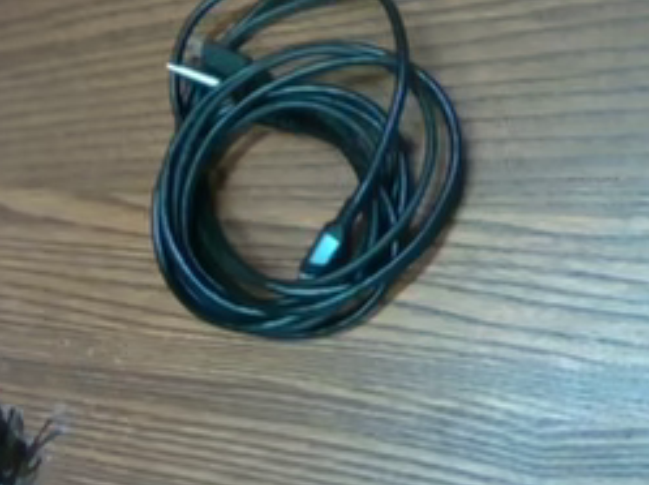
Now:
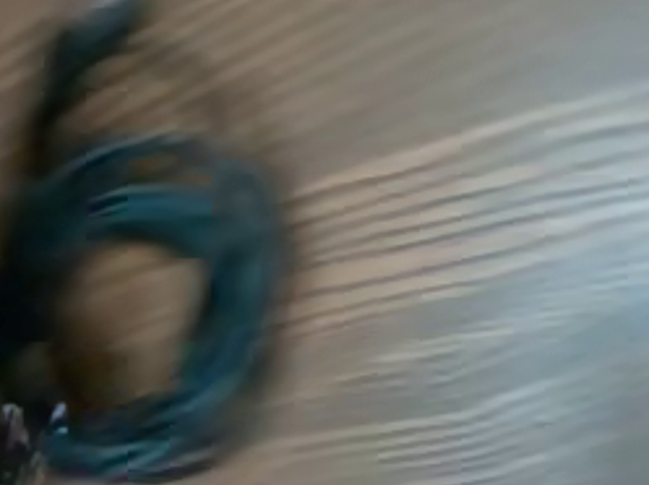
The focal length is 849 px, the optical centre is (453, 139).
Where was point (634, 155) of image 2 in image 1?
out of view
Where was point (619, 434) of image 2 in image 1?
out of view
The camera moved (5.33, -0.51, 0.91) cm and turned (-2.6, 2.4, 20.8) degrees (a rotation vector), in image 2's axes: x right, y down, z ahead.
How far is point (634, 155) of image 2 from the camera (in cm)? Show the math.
Same point in image 1: out of view, so can't triangulate
Estimated depth ≈ 28.0 cm
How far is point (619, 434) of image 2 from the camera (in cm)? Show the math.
Same point in image 1: out of view, so can't triangulate
Estimated depth ≈ 26.6 cm
